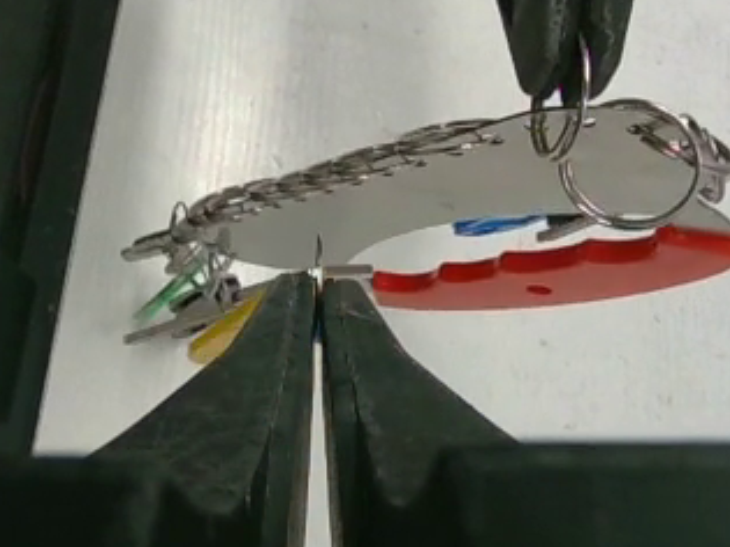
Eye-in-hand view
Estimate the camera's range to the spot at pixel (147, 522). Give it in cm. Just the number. 4.1
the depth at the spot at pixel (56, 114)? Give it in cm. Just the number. 35.0
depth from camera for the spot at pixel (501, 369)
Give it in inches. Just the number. 15.9
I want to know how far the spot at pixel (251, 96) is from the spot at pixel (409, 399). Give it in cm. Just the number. 30.2
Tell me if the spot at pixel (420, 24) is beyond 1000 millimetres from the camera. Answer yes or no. no
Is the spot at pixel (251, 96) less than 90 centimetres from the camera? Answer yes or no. yes
